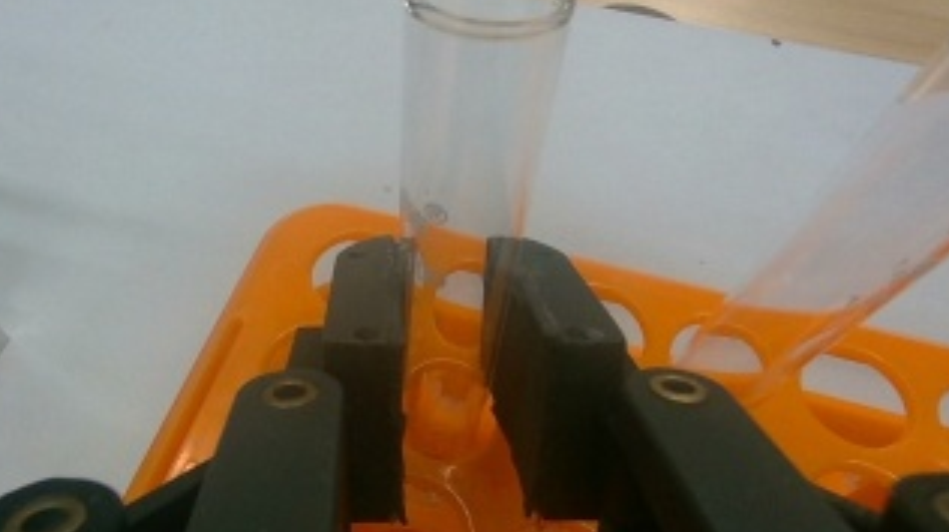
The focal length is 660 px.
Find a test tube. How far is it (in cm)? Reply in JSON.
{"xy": [941, 166], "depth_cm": 6.3}
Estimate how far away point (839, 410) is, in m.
0.112
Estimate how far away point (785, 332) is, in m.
0.091
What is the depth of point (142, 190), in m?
0.200
